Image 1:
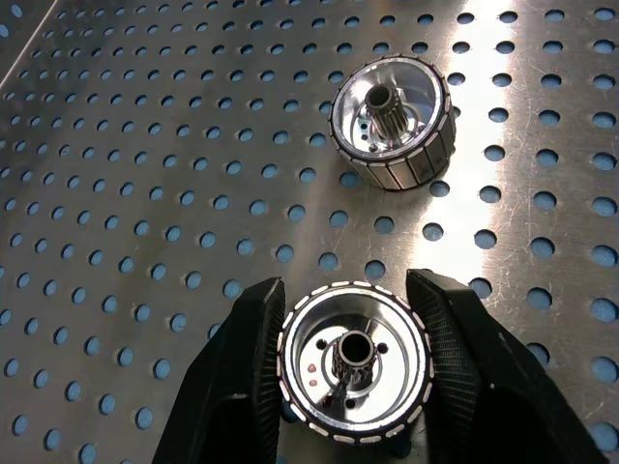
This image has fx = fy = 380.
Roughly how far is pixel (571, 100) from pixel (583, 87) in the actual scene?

roughly 7 millimeters

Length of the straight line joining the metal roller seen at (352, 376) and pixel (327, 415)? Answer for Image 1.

roughly 11 millimeters

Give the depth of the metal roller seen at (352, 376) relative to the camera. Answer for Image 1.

roughly 91 millimeters

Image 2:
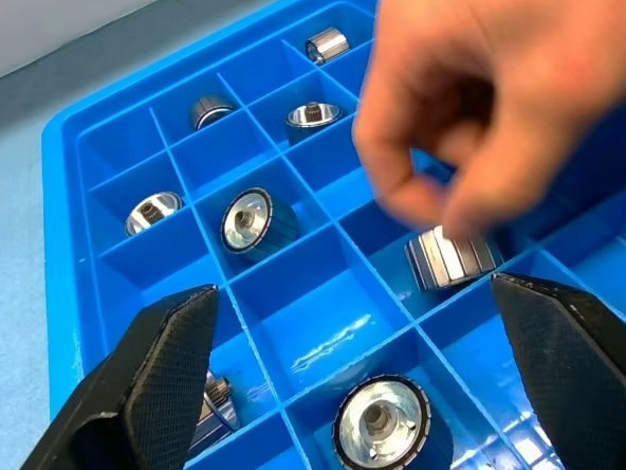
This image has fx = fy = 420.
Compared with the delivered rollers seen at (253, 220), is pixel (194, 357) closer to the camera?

yes

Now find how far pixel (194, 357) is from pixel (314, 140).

roughly 156 millimeters

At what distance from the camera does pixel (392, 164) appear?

roughly 151 millimeters

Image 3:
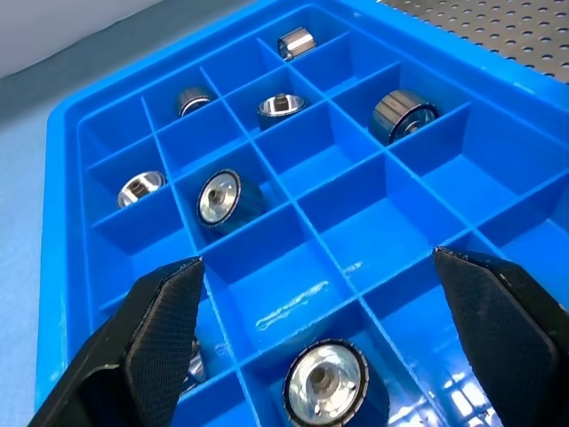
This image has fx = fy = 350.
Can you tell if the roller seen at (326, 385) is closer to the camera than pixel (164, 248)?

yes

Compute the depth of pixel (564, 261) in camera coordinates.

roughly 152 millimeters

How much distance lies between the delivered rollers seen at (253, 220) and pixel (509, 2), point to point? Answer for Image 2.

roughly 141 millimeters

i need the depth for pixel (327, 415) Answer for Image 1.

roughly 92 millimeters

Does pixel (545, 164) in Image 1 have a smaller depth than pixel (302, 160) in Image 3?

yes

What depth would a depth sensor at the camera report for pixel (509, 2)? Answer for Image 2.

roughly 96 millimeters

